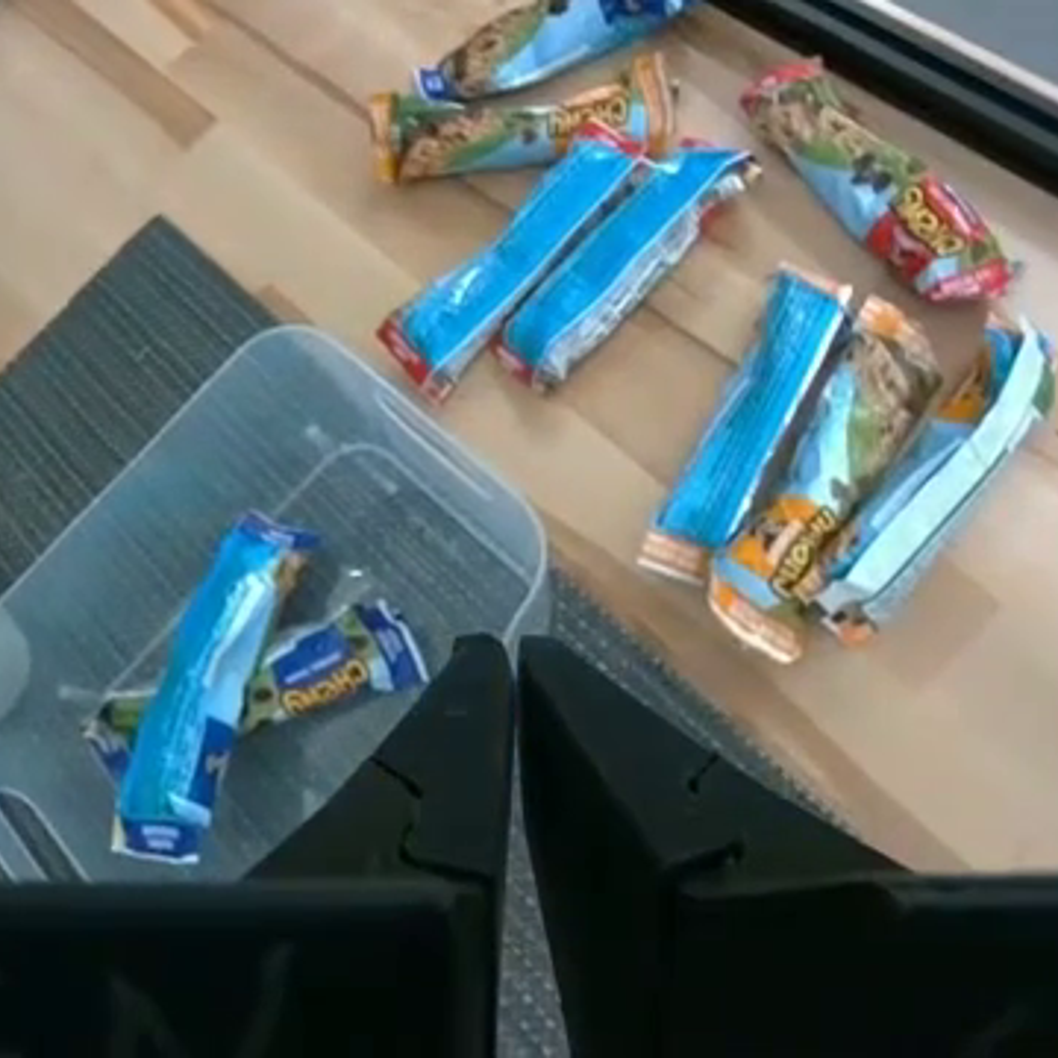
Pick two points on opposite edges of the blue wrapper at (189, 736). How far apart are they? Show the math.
Physical span ~ 12.9 cm
Endpoints: (144, 858), (270, 522)
Span in pixels = sqrt((270 - 144)**2 + (858 - 522)**2) = 359 px
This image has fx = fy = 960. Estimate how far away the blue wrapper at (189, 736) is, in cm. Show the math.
Depth = focal length * physical span / span in pixels = 960 * 12.9 / 359 = 34.5 cm
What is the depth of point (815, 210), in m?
0.384
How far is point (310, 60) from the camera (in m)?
0.480
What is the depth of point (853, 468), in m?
0.329
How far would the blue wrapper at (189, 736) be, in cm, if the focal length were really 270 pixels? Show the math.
Depth = focal length * physical span / span in pixels = 270 * 12.9 / 359 = 9.7 cm
